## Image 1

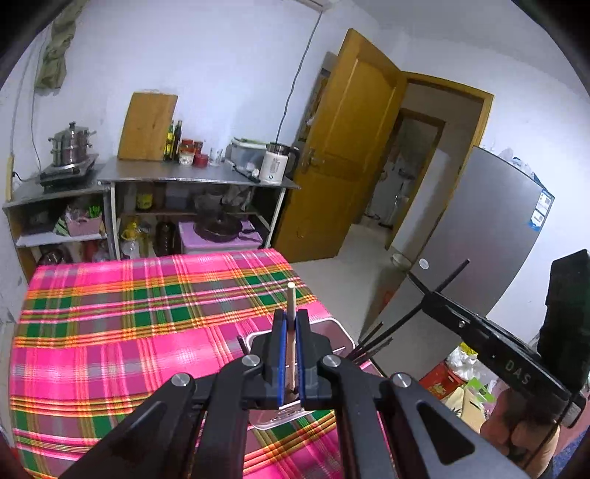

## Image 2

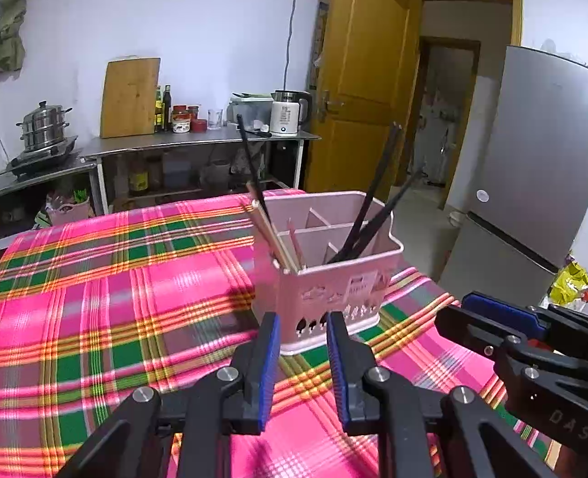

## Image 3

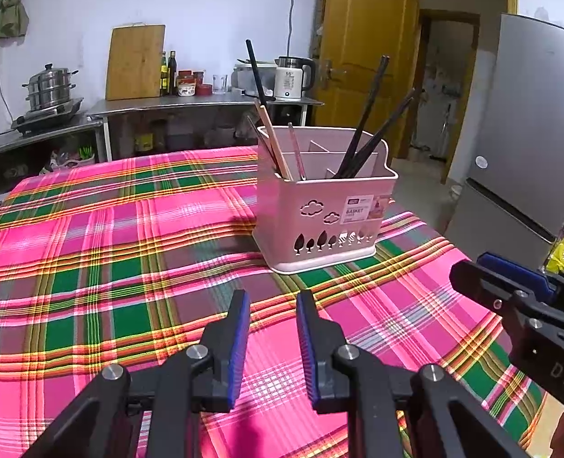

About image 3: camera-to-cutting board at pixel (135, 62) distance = 3.9 ft.
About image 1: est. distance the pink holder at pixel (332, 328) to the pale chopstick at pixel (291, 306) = 0.8 ft.
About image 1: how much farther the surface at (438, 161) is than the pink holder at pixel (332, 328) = 6.3 ft.
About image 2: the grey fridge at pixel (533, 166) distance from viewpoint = 2.4 ft.
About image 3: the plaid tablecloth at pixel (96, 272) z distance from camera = 0.9 ft.
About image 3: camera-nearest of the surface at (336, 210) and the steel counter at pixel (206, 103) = The surface at (336, 210).
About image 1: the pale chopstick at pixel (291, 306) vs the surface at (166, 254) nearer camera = The pale chopstick at pixel (291, 306).
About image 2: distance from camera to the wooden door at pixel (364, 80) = 5.0 ft.
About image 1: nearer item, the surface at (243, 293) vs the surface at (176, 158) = The surface at (243, 293).
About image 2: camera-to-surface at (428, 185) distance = 11.9 ft.
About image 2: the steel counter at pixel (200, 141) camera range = 3.8 ft.
